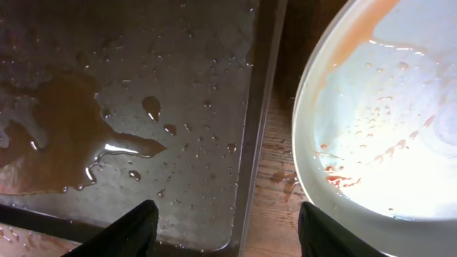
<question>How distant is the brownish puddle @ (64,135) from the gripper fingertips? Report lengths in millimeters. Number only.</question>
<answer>181</answer>
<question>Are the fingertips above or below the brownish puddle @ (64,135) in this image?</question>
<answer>below</answer>
